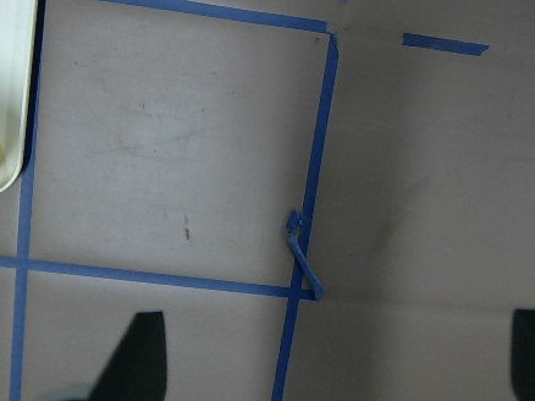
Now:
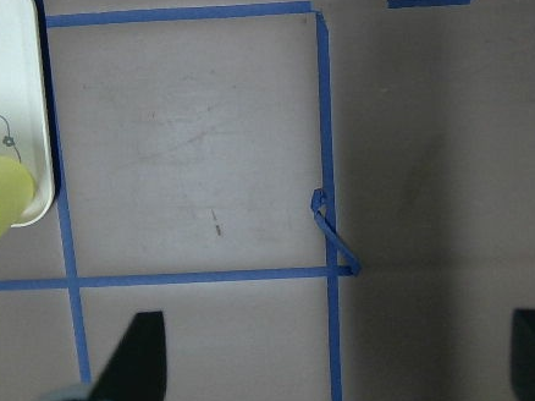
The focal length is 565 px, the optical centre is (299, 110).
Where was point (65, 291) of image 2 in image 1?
[11, 271]
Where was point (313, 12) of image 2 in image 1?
[327, 34]
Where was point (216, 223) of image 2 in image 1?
[187, 226]
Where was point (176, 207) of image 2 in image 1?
[148, 203]
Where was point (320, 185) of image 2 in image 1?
[300, 206]
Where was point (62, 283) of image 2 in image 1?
[10, 262]
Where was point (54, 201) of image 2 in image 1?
[19, 175]
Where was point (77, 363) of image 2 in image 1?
[9, 347]
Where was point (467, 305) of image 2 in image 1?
[418, 345]
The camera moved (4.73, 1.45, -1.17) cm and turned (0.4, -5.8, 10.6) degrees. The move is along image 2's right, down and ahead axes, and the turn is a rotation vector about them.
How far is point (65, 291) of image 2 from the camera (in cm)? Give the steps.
In image 1: (11, 271)
Lens distortion: small
With the camera's turn undone = (11, 271) rotated by (-0.4, 5.8, -10.6) degrees = (112, 312)
Shift in x = 112 - 65 = 47 px
Pixels from centre = 112 - 299 = -187 px
Depth = (focal length * move right - pixels from centre * move ahead) / shift = (565 * 4.73 - (-187) * (-1.17)) / 47 = (2672.45 - 218.79) / 47 = 2453.66 / 47 = 52.2 cm
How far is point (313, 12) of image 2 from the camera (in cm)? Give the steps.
In image 1: (327, 34)
Lens distortion: small
With the camera's turn undone = (327, 34) rotated by (-0.4, 5.8, -10.6) degrees = (370, 28)
Shift in x = 370 - 313 = 57 px
Pixels from centre = 370 - 299 = 71 px
Depth = (focal length * move right - pixels from centre * move ahead) / shift = (565 * 4.73 - 71 * (-1.17)) / 57 = (2672.45 - (-83.07)) / 57 = 2755.52 / 57 = 48.3 cm
